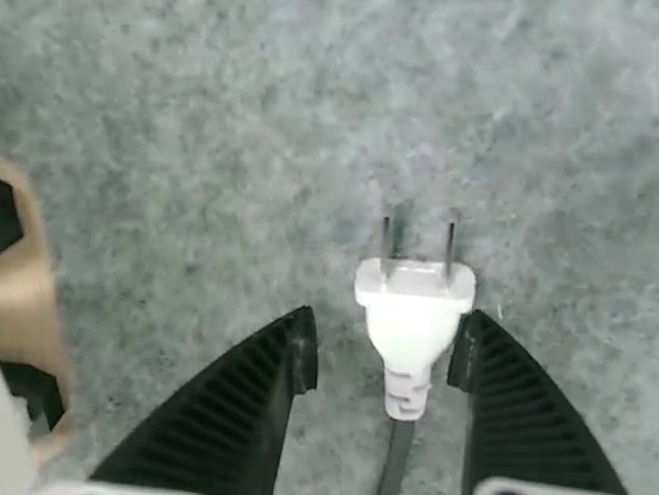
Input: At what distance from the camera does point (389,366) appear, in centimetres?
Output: 11.8 cm
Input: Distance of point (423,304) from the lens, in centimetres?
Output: 10.7 cm
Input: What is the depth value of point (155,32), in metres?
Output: 0.100 m
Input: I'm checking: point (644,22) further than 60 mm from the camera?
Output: yep
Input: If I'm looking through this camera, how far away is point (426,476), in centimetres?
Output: 14.6 cm
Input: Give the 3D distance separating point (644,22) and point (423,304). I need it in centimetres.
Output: 6.5 cm
